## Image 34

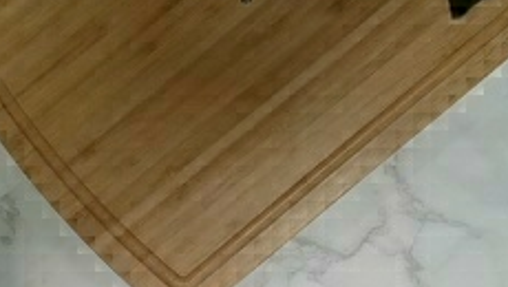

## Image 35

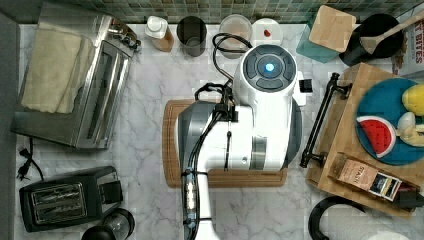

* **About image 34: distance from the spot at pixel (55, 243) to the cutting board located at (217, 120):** 0.14 metres
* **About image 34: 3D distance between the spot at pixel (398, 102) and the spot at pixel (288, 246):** 0.12 metres
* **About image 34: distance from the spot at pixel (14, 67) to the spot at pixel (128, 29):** 0.08 metres
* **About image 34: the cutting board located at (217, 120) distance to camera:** 0.44 metres
